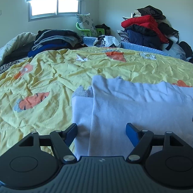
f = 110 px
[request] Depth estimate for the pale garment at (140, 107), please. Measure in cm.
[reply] Roughly 20.3 centimetres
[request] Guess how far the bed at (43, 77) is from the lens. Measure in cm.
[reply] Roughly 31.2 centimetres
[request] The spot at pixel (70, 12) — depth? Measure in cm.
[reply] Roughly 174.7 centimetres
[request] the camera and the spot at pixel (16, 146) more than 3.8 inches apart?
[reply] No
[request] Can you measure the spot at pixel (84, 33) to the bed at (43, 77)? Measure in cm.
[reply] Roughly 181.6 centimetres
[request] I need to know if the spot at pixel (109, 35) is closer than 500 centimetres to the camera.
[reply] Yes
